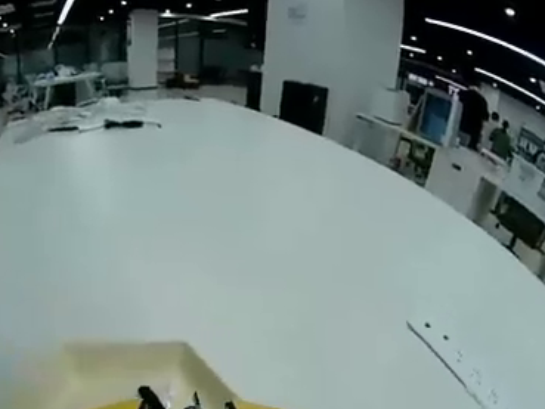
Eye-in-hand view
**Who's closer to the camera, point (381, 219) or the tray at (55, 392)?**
the tray at (55, 392)

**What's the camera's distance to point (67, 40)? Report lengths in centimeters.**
roughly 455.0 cm

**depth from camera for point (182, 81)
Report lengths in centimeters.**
roughly 595.0 cm

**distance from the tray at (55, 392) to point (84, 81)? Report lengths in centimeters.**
roughly 535.6 cm

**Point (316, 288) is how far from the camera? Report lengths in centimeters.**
roughly 40.3 cm

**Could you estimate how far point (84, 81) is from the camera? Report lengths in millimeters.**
roughly 4189 mm

